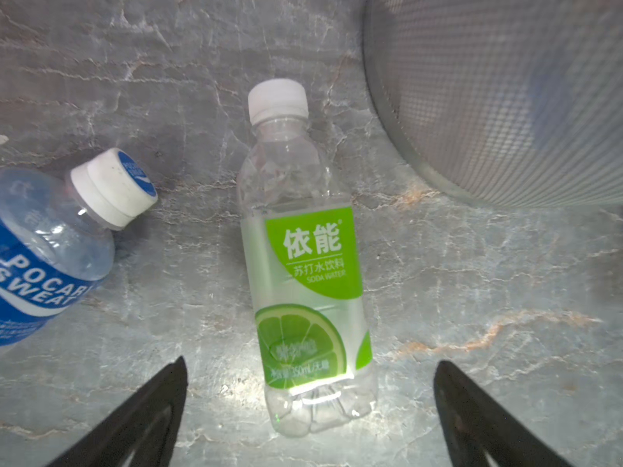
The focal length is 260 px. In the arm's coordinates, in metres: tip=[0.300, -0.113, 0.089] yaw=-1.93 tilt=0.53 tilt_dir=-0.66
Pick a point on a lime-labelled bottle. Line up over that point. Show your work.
Lime-labelled bottle: at (294, 198)
Going straight down, the gripper lands at: (293, 353)
Offset right in the image ~ 0.001 m
Offset up in the image ~ 0.066 m
Image right, in the arm's axes = (cos(yaw), sin(yaw)) = (cos(-1.93), sin(-1.93)) = (-0.352, -0.936)
Image up, in the arm's axes = (-sin(yaw), cos(yaw)) = (0.936, -0.352)
Move = offset right * image right + offset up * image up = 0.001 * (-0.352, -0.936) + 0.066 * (0.936, -0.352) = (0.061, -0.024) m
Target = tip + move = (0.300, -0.113) + (0.061, -0.024) = (0.361, -0.137) m
Length of the move = sqrt(0.061**2 + (-0.024)**2) = 0.066 m
Already lined up (within 0.02 m)? 0.066 >= 0.02, so no
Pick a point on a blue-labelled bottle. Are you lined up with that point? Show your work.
Blue-labelled bottle: at (19, 245)
Going straight down, the gripper lands at: (293, 353)
Offset right in the image ~ -0.106 m
Offset up in the image ~ 0.046 m
Image right, in the arm's axes = (cos(yaw), sin(yaw)) = (cos(-1.93), sin(-1.93)) = (-0.352, -0.936)
Image up, in the arm's axes = (-sin(yaw), cos(yaw)) = (0.936, -0.352)
Move = offset right * image right + offset up * image up = -0.106 * (-0.352, -0.936) + 0.046 * (0.936, -0.352) = (0.080, 0.083) m
Target = tip + move = (0.300, -0.113) + (0.080, 0.083) = (0.380, -0.030) m
Length of the move = sqrt(0.080**2 + 0.083**2) = 0.115 m
Lined up (within 0.02 m)? 0.115 >= 0.02, so no
